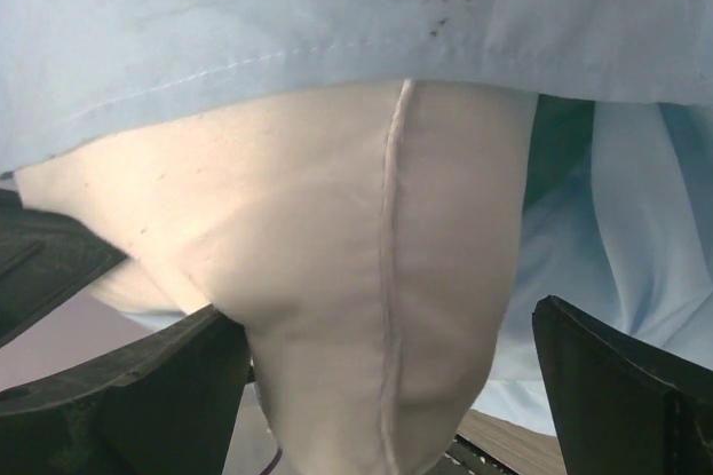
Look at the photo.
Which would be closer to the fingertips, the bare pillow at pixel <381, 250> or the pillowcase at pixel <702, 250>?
the bare pillow

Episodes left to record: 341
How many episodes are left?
There are 341 episodes left to record.

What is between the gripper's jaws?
Pale beige-pink fabric with a seam

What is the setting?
It is a close-up view filled mostly with soft fabric, with a bit of a wood-like surface below.

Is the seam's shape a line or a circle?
Line

